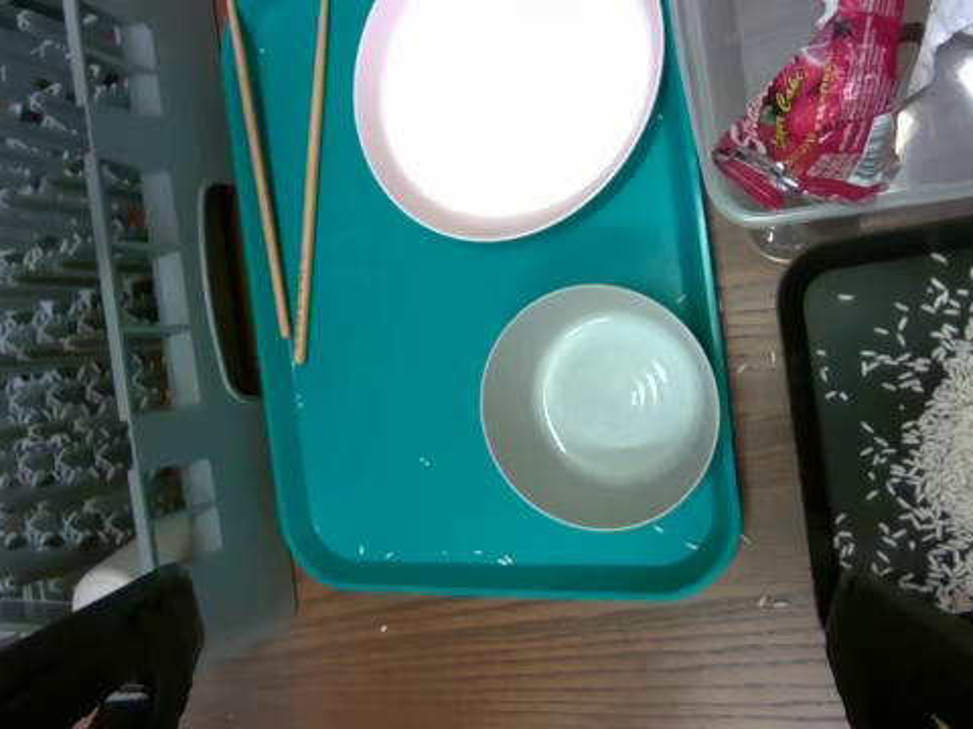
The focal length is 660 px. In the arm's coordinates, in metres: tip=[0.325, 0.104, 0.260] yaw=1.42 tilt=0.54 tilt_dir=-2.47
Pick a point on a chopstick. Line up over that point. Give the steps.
Chopstick: pixel (258, 148)
Where the gripper would land: (715, 403)
Offset right in the picture ≈ -0.301 m
Offset up in the picture ≈ 0.152 m
Picture right, in the arm's axes = (cos(yaw), sin(yaw)) = (cos(1.42), sin(1.42)) = (0.150, 0.989)
Picture up, in the arm's axes = (-sin(yaw), cos(yaw)) = (-0.989, 0.150)
Move = offset right × picture right + offset up × picture up = -0.301 × (0.150, 0.989) + 0.152 × (-0.989, 0.150) = (-0.195, -0.275) m
New position = tip + move = (0.325, 0.104) + (-0.195, -0.275) = (0.130, -0.171) m
Length of the move = √((-0.195)² + (-0.275)²) = 0.337 m
Lined up already (within 0.02 m)? 0.337 ≥ 0.02, so no
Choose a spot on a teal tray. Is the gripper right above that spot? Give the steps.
Teal tray: pixel (402, 513)
Where the gripper would land: (715, 403)
Offset right in the picture ≈ -0.194 m
Offset up in the picture ≈ -0.086 m
Picture right, in the arm's axes = (cos(yaw), sin(yaw)) = (cos(1.42), sin(1.42)) = (0.150, 0.989)
Picture up, in the arm's axes = (-sin(yaw), cos(yaw)) = (-0.989, 0.150)
Move = offset right × picture right + offset up × picture up = -0.194 × (0.150, 0.989) + (-0.086) × (-0.989, 0.150) = (0.056, -0.205) m
New position = tip + move = (0.325, 0.104) + (0.056, -0.205) = (0.381, -0.101) m
Length of the move = √(0.056² + (-0.205)²) = 0.213 m
Lined up (within 0.02 m)? 0.213 ≥ 0.02, so no
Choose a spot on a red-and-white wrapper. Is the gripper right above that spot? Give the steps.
Red-and-white wrapper: pixel (807, 148)
Where the gripper would land: (715, 403)
Offset right in the picture ≈ 0.037 m
Offset up in the picture ≈ 0.103 m
Picture right, in the arm's axes = (cos(yaw), sin(yaw)) = (cos(1.42), sin(1.42)) = (0.150, 0.989)
Picture up, in the arm's axes = (-sin(yaw), cos(yaw)) = (-0.989, 0.150)
Move = offset right × picture right + offset up × picture up = 0.037 × (0.150, 0.989) + 0.103 × (-0.989, 0.150) = (-0.096, 0.052) m
New position = tip + move = (0.325, 0.104) + (-0.096, 0.052) = (0.229, 0.156) m
Length of the move = √((-0.096)² + 0.052²) = 0.109 m
Lined up (within 0.02 m)? 0.109 ≥ 0.02, so no
